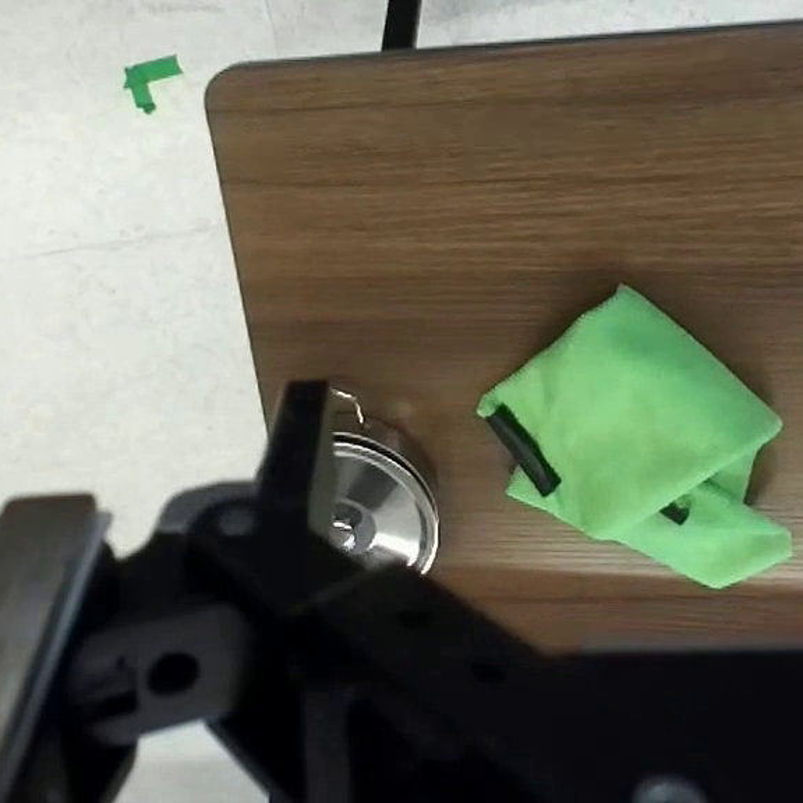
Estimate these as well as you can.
What's the span of the green cloth along its longest direction?
A. 0.030 meters B. 0.153 meters C. 0.089 meters D. 0.052 meters
B. 0.153 meters
Give your best guess for how wide the green cloth is.
A. 0.169 meters B. 0.102 meters
B. 0.102 meters
camera to the green cloth distance pls
A. 1.480 meters B. 0.257 meters C. 0.460 meters D. 0.825 meters
C. 0.460 meters
